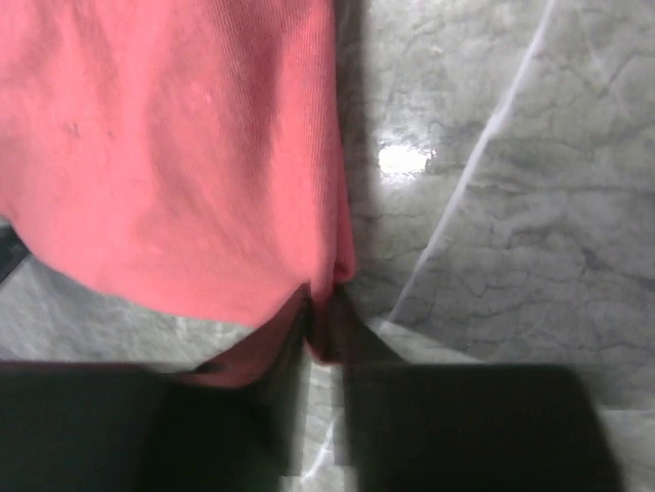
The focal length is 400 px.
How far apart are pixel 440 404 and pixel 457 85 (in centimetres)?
8.5

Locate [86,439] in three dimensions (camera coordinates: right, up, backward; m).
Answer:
(-0.019, -0.015, -0.030)

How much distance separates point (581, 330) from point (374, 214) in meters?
0.067

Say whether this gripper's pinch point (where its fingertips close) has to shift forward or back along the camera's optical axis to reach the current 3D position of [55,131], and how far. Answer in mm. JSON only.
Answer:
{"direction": "forward", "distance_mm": 28}

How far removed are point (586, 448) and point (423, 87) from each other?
9.0cm

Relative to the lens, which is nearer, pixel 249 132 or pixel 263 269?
pixel 249 132

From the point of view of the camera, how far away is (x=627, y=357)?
106 mm

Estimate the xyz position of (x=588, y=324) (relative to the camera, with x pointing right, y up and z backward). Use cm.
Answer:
(6.8, -2.2, -10.8)

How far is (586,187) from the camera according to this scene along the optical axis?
3.65 inches

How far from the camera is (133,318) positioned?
0.266 meters

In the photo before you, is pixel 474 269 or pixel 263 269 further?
pixel 263 269

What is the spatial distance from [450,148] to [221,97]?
6.8 cm

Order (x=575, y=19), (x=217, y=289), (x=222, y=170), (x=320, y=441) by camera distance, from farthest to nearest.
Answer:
(x=320, y=441), (x=217, y=289), (x=222, y=170), (x=575, y=19)

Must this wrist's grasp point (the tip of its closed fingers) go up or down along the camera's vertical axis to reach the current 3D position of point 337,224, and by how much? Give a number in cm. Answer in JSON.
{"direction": "up", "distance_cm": 2.5}

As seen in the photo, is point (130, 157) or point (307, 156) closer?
point (307, 156)

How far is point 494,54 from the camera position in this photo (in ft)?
0.295

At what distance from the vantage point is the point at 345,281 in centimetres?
14.1

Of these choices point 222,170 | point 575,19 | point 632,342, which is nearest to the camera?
point 575,19

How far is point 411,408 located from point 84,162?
194 mm

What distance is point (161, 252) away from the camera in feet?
0.553

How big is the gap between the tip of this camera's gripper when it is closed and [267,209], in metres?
0.037

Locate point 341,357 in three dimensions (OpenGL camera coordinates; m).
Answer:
(0.001, -0.023, -0.083)

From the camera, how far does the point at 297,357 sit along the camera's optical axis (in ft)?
0.314

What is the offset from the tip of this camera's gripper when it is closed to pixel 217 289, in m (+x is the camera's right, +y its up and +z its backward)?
(-0.045, -0.001, -0.021)

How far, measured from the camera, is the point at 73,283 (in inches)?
11.62

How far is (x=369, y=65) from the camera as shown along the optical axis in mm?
106

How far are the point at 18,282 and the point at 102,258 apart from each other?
0.840 feet
